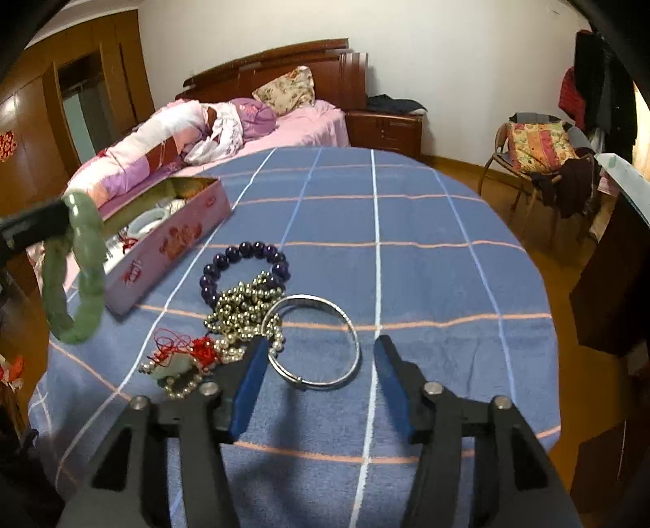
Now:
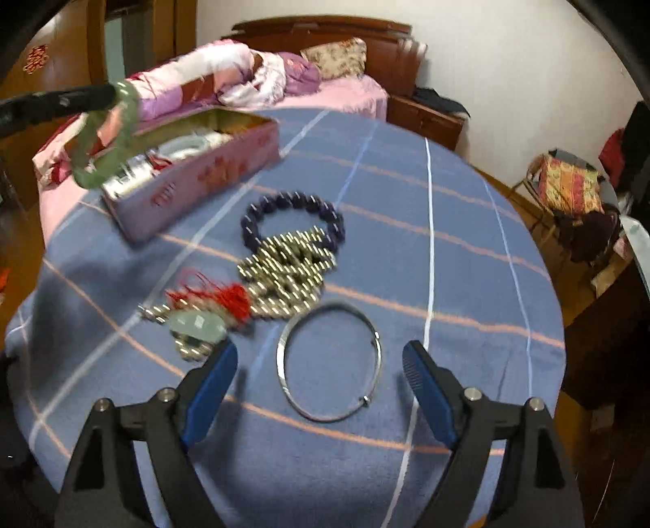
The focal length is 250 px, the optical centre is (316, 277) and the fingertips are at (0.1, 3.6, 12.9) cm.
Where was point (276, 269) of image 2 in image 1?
[232, 318]
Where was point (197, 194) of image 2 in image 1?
[163, 263]
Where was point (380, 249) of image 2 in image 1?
[324, 276]
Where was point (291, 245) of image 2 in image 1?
[241, 295]
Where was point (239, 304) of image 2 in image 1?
[207, 355]
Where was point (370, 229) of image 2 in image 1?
[315, 257]
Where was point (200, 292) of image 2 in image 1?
[175, 350]
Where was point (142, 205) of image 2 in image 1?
[116, 284]
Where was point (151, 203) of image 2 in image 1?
[124, 280]
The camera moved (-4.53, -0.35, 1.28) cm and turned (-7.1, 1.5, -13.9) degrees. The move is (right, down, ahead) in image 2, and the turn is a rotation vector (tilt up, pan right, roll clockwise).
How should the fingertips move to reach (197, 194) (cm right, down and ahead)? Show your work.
Same point in image 1: (163, 263)
Lens distortion: too large to triangulate
Depth ≈ 20.5 cm
Right of the camera ≈ -11.1 cm
Down from the camera ≈ -7.8 cm
From the fingertips = (right, down, depth) − fingertips = (-11.1, -7.8, 20.5) − (0.1, 3.6, 12.9) = (-11.2, -11.4, 7.6) cm
Would closing now pinch that exact spot? no
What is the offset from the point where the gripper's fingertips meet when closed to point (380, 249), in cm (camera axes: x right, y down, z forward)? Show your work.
Same point in image 1: (324, 276)
Lens distortion: small
Without the rotation = (324, 276) rotated by (7.1, -1.5, 13.9) degrees = (321, 246)
Parallax in x = 321 − 380 = -59 px
Pixels from centre = 321 − 316 = 5 px
Depth = (focal length × move right − pixels from centre × move ahead) ÷ parallax = (250 × (-4.53) − 5 × 1.28) ÷ (-59) = (-1132.5 − 6.4) ÷ (-59) = -1138.9 ÷ (-59) = 19.3 cm
Right of the camera = (x − centre x) × depth ÷ focal length = (380 − 316) × 19.3 ÷ 250 = 4.9 cm
Down from the camera = (y − centre y) × depth ÷ focal length = (249 − 277) × 19.3 ÷ 250 = -2.2 cm
From the fingertips = (right, down, depth) − fingertips = (4.9, -2.2, 19.3) − (0.1, 3.6, 12.9) = (4.8, -5.8, 6.4) cm
Would closing now pinch that exact spot? no
